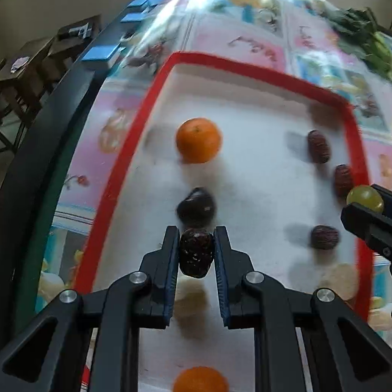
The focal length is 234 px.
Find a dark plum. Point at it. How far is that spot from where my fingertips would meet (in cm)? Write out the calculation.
Where the fingertips would meet: at (196, 233), depth ≈ 13.1 cm
Dark plum: at (196, 206), depth ≈ 15.7 cm
Forward = object depth - fingertip depth = 15.7 - 13.1 = 2.6 cm
Right of the fingertips ≈ 0.0 cm
Down from the fingertips ≈ -1.2 cm
Total distance = √(forward² + right² + down²) = √(2.6² + 0.0² + (-1.2)²) = 2.9 cm
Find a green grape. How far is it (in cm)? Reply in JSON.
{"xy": [365, 198], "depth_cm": 11.0}
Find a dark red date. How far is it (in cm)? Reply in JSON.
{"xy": [196, 253], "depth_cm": 11.2}
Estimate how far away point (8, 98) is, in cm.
92.3
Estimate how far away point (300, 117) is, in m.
0.23
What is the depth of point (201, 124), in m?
0.18
